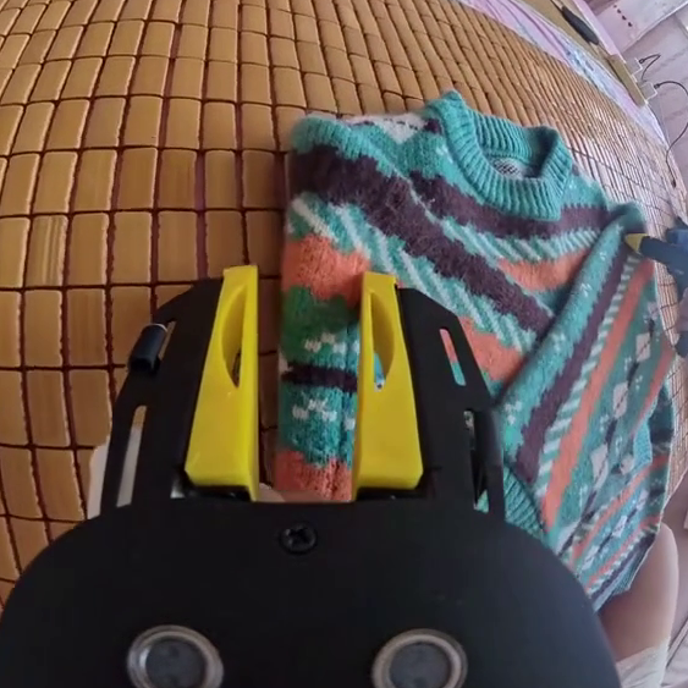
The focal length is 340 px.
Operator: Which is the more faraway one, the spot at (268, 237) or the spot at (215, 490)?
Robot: The spot at (268, 237)
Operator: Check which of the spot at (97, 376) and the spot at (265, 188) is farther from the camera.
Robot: The spot at (265, 188)
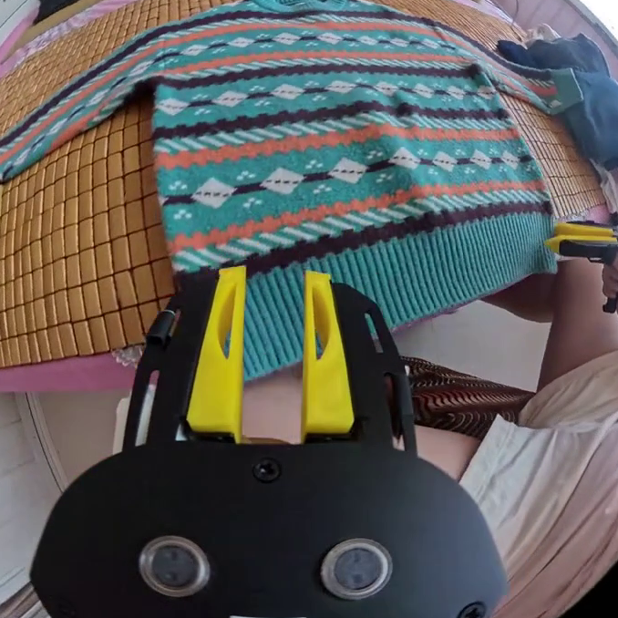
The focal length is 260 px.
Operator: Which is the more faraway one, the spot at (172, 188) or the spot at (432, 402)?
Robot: The spot at (432, 402)
